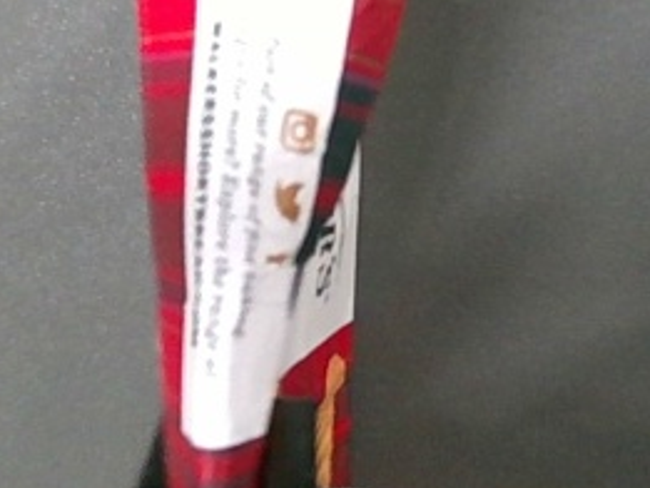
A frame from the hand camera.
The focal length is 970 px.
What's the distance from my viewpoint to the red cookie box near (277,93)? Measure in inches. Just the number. 4.2
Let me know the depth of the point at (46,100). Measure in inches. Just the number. 8.6
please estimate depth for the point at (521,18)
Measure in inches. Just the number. 8.4
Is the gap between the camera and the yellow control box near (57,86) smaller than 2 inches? Yellow control box not visible
